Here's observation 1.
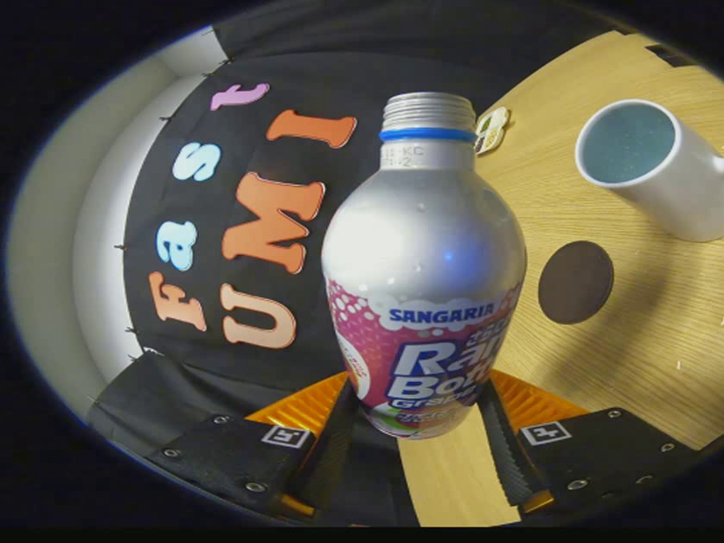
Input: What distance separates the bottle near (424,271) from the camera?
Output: I'd say 63 mm.
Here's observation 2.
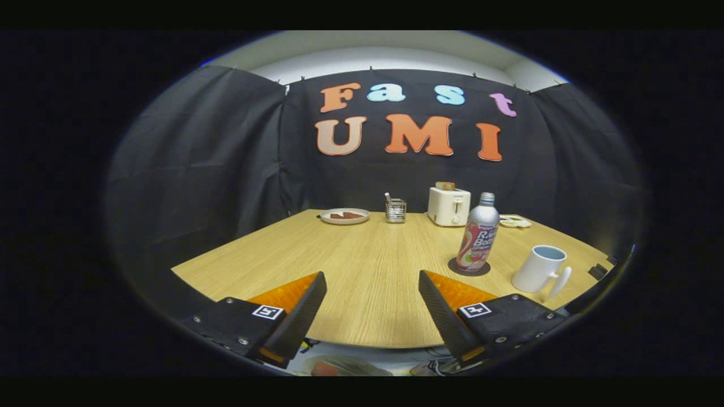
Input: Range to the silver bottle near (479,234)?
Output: 226 mm, roughly.
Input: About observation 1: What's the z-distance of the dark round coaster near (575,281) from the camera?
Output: Somewhere near 170 mm.
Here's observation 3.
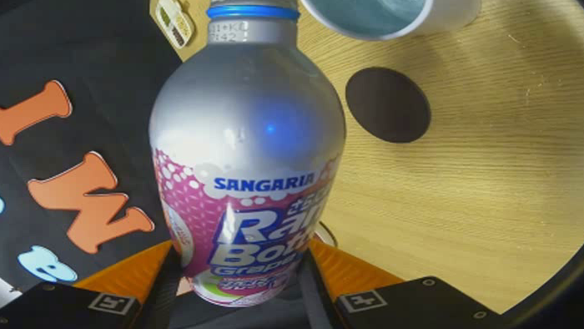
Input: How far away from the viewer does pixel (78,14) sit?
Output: 400 mm, roughly.
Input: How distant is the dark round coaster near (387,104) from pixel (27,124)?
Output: About 744 mm, straight-line.
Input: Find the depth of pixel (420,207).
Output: 299 mm or so.
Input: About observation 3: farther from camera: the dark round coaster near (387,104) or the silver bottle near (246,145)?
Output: The dark round coaster, I'd say.
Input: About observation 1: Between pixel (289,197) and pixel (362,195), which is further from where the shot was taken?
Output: Pixel (289,197) is further away.
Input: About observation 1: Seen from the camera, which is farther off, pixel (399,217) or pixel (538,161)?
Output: My answer is pixel (538,161).
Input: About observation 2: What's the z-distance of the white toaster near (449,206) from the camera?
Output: Estimated at 499 mm.
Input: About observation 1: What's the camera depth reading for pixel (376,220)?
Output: Roughly 68 mm from the viewpoint.
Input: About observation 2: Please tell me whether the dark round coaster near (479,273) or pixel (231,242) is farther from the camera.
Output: It's pixel (231,242).
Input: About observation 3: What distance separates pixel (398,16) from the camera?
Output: Roughly 168 mm from the viewpoint.
